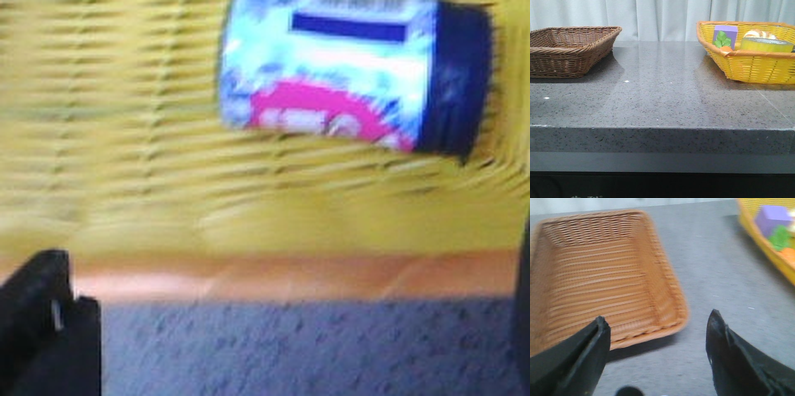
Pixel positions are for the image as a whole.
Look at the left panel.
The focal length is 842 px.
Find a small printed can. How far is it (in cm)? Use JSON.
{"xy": [354, 64], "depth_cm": 24.3}
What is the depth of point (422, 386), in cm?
26.2
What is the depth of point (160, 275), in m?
0.210
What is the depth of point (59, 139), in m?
0.285
